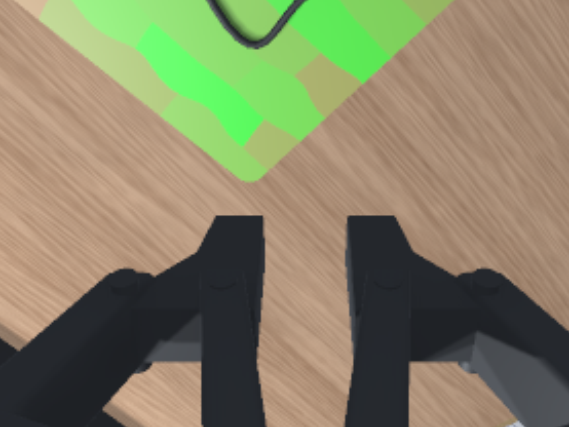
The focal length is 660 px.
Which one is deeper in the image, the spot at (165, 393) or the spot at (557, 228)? The spot at (165, 393)
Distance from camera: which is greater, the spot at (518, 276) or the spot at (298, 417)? The spot at (298, 417)
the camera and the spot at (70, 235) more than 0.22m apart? Yes
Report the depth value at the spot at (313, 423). 0.593m
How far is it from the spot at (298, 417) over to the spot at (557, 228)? 0.276m
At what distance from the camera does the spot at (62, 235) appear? 0.487m
